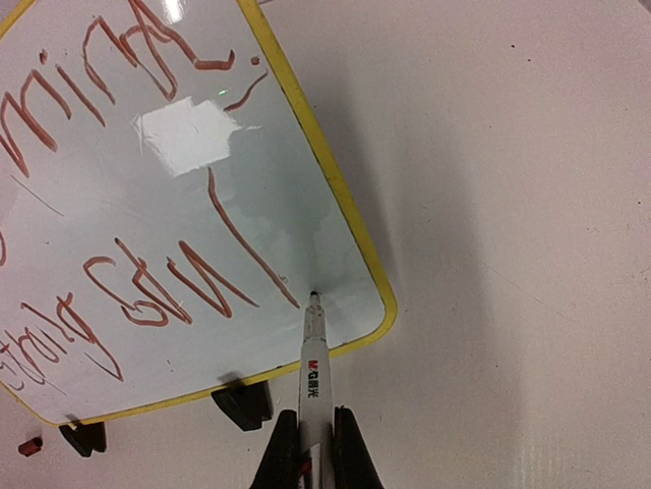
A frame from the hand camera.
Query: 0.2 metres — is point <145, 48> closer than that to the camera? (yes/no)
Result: Yes
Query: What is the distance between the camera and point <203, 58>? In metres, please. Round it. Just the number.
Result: 0.10
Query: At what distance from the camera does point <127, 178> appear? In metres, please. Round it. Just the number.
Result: 0.12
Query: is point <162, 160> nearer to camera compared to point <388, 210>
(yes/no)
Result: Yes
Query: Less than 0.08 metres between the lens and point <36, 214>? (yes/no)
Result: No
